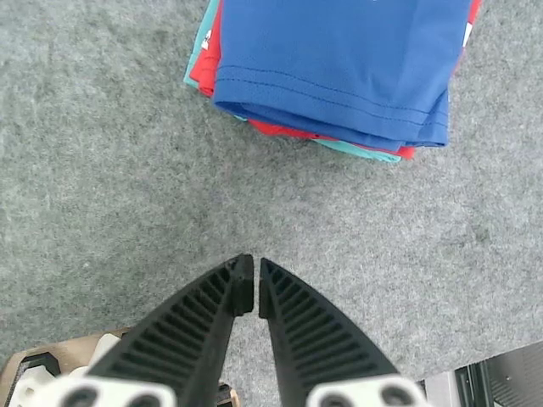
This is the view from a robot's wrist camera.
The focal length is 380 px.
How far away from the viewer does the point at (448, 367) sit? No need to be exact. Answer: 305 mm
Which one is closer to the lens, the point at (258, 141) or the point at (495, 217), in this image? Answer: the point at (258, 141)
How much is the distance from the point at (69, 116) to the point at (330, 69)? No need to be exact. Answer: 150 mm
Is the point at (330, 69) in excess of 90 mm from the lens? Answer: yes
